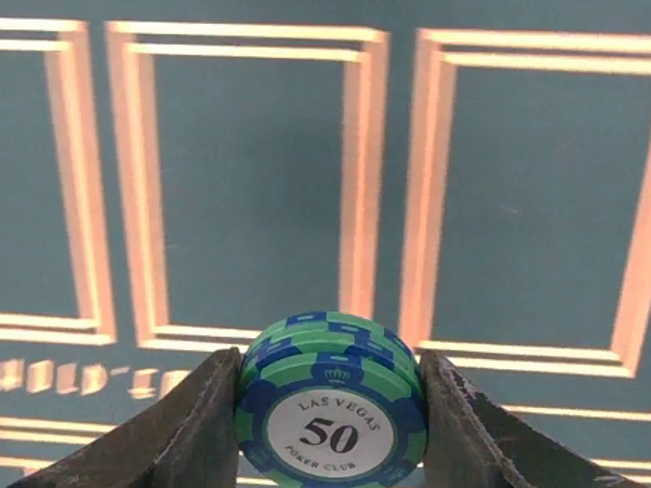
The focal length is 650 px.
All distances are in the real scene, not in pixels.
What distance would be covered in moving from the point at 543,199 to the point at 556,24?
5.1cm

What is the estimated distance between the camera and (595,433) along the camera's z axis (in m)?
0.224

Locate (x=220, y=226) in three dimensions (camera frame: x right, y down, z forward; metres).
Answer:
(-0.034, -0.006, 0.213)

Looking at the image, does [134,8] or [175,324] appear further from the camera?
[175,324]

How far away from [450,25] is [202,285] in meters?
0.114

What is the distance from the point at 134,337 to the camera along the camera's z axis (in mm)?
228

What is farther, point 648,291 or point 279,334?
point 648,291

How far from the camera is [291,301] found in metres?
0.219

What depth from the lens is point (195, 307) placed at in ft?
0.730

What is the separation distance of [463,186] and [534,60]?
0.041m

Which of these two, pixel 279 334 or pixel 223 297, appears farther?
pixel 223 297

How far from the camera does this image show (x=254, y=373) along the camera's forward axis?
126mm

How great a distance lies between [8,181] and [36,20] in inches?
2.07

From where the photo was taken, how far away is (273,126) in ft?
0.661

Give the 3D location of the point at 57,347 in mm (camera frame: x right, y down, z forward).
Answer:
(-97, 38, 233)

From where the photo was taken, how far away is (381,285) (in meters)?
0.214

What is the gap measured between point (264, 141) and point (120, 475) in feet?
0.464

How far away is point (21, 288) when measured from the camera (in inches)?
8.92

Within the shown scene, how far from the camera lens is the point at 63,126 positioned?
0.681 feet

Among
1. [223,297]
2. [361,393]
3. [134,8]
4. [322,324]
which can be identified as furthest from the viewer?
[223,297]

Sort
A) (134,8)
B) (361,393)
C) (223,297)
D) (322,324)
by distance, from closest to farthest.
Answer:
(361,393) < (322,324) < (134,8) < (223,297)

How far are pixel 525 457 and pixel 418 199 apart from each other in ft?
0.420

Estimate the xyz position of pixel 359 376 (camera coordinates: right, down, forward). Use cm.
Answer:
(0.6, 2.5, 12.1)
